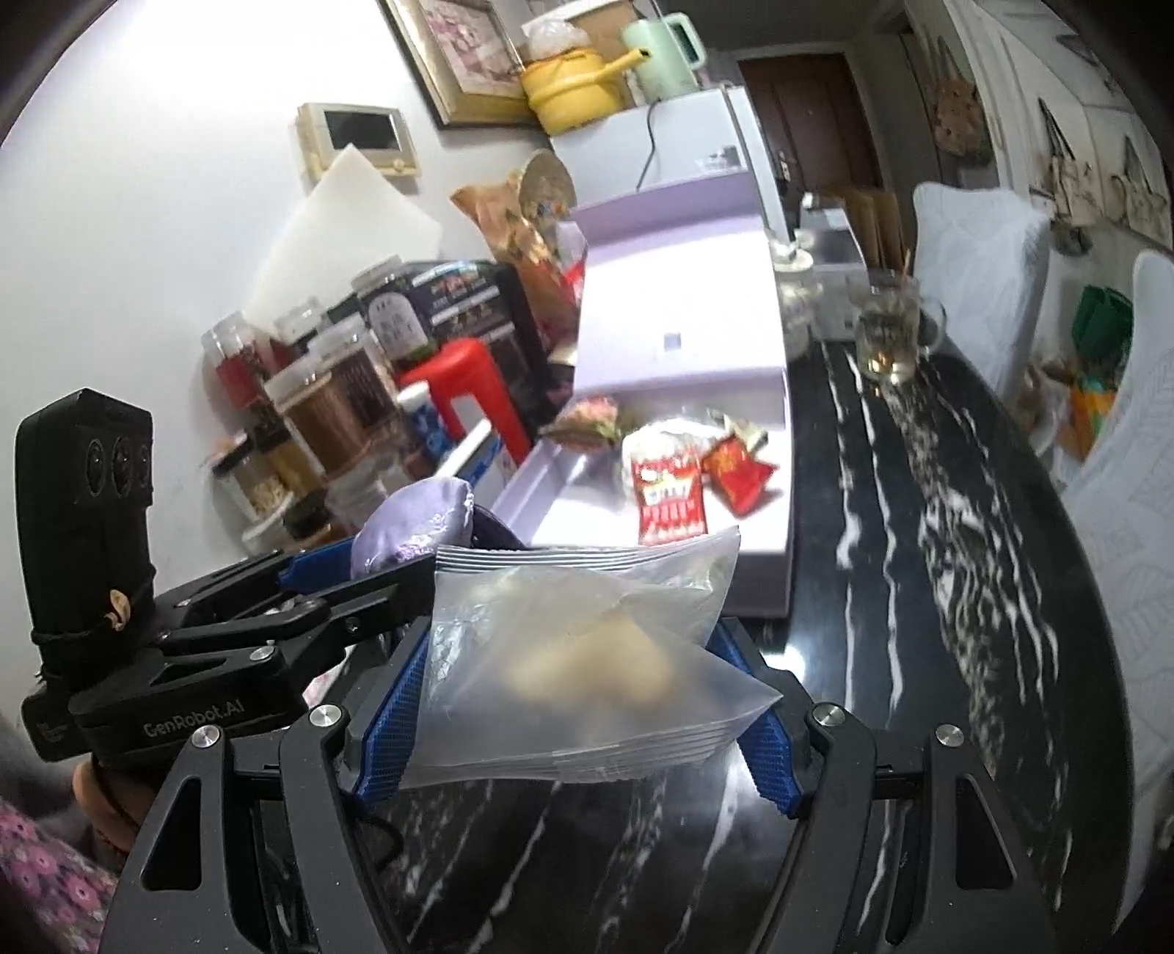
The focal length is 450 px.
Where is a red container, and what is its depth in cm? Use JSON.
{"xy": [462, 369], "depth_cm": 41.4}
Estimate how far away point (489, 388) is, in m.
0.440
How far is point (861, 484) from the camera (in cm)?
30.9
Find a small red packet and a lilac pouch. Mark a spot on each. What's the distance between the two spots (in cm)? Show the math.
Small red packet: pixel (670, 498), depth ≈ 34.8 cm
Lilac pouch: pixel (425, 514), depth ≈ 15.9 cm
Difference across the image ≈ 12.8 cm
Depth difference = 34.8 − 15.9 = 18.9 cm
Straight-line distance = √(difference across the image² + depth difference²) = √(12.8² + 18.9²) = 22.8 cm
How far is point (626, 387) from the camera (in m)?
0.441
